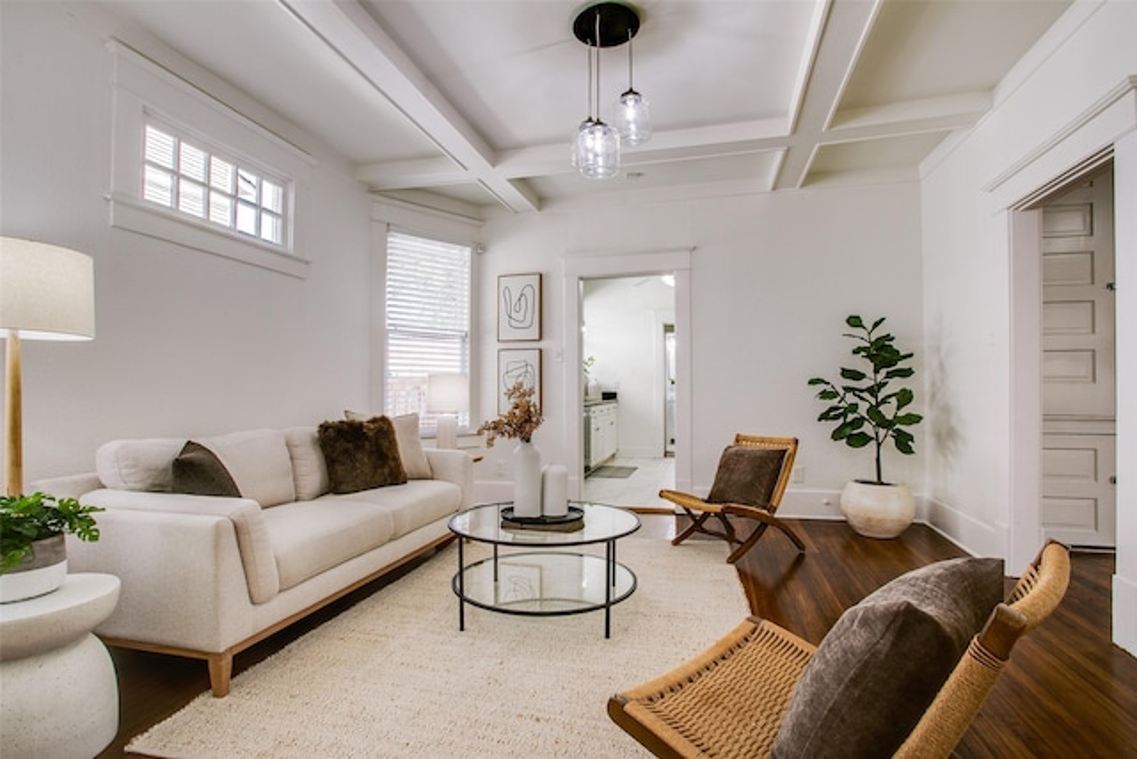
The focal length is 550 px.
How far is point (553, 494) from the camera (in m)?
2.682
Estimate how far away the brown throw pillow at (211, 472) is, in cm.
227.8
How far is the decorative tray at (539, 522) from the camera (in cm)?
258.6
